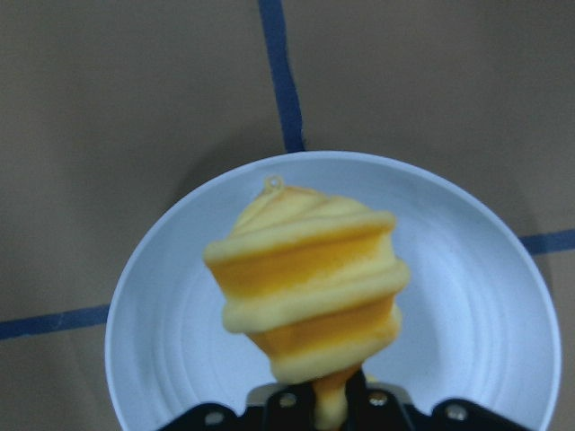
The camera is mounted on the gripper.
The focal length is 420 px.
How far must the end effector move forward until its tips are level with the plate seen at (478,340)? No need to be exact.

Projected onto the approach axis, the distance from the fingertips to the plate seen at (478,340) comes to 3 cm.

so is the plate seen at (478,340) left of the tool tip or what
Write 1 for yes and 0 for no.

0

